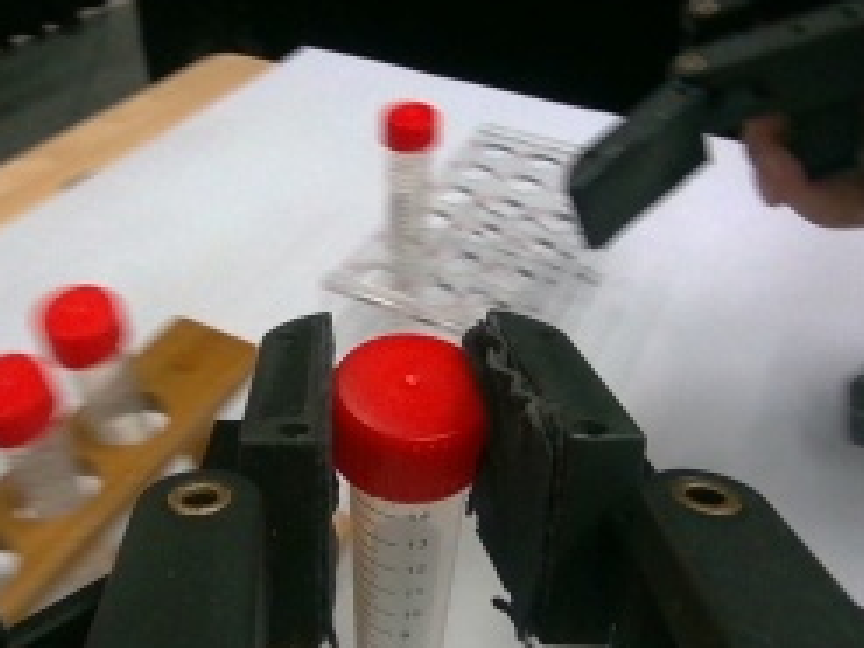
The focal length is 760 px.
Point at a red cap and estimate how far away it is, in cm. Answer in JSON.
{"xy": [411, 411], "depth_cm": 8.3}
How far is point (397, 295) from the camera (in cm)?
29.2
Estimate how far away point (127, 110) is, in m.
0.62
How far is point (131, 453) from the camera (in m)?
0.21
